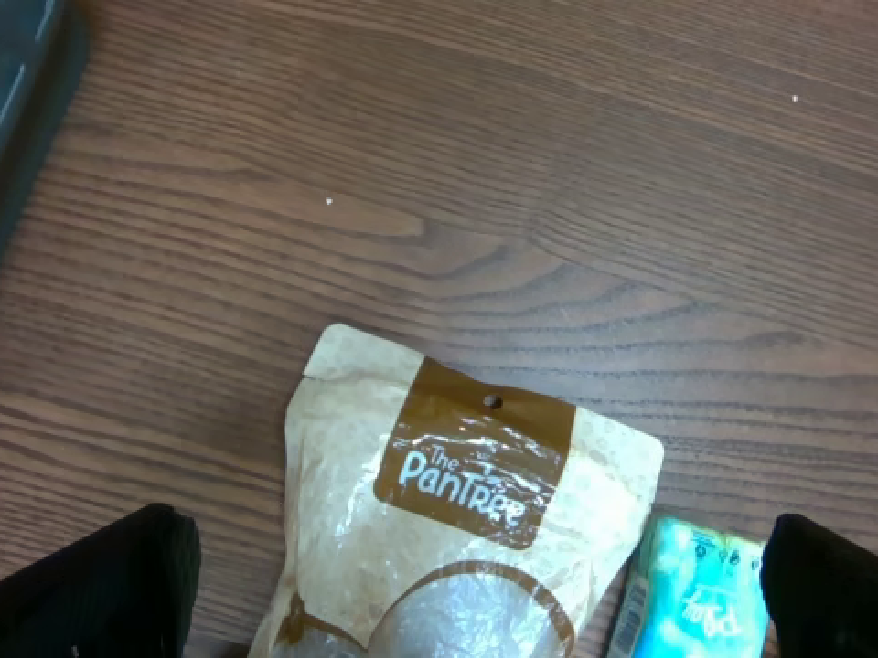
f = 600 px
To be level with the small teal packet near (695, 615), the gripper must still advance 8.7cm.
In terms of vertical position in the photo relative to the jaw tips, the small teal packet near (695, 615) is further down.
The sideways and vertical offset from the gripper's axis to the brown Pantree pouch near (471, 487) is 0.1cm to the left and 8.3cm down.
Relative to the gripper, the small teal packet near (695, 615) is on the right.
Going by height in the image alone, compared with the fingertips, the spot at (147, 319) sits higher.
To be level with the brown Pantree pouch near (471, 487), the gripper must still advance 10.9cm.
